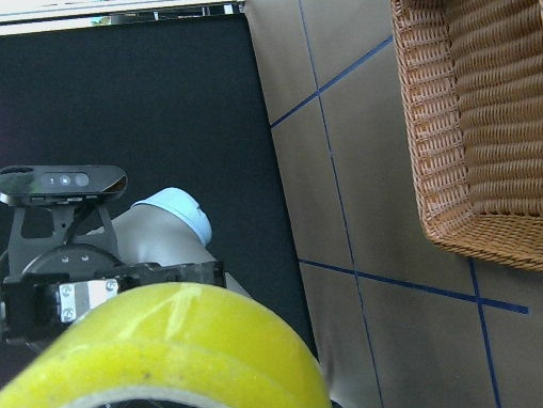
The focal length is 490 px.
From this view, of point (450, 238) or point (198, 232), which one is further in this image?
point (450, 238)

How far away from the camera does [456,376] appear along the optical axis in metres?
0.77

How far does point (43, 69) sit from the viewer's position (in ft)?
4.37

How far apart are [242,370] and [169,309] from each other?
3.3 centimetres

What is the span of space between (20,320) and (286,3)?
1.01 metres

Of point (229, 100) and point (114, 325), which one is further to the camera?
point (229, 100)

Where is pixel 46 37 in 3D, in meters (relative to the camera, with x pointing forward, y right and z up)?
(1.331, -0.604, 0.446)

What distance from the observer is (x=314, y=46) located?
103.3 centimetres

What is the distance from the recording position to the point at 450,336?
0.77 metres

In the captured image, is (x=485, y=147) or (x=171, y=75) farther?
(x=171, y=75)

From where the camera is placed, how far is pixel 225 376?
0.13 metres

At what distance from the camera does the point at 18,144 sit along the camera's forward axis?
4.336 ft

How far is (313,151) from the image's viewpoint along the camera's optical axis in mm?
1160

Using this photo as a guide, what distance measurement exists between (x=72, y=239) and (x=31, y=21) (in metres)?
1.17

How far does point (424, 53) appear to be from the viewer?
625 mm

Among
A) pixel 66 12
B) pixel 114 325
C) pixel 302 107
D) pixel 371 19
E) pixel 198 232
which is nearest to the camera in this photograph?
pixel 114 325

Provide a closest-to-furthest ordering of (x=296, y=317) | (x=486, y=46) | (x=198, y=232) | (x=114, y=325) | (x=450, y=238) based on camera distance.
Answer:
(x=114, y=325) → (x=198, y=232) → (x=486, y=46) → (x=450, y=238) → (x=296, y=317)

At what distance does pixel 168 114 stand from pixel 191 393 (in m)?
1.34

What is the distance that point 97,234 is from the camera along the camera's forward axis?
38.4 centimetres

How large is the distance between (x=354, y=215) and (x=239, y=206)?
51.2cm

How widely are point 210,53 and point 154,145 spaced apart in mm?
313

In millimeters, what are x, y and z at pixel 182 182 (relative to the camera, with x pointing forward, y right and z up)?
(1417, -254, 63)

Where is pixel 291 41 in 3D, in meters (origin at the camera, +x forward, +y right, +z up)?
(1.146, 0.047, 0.377)
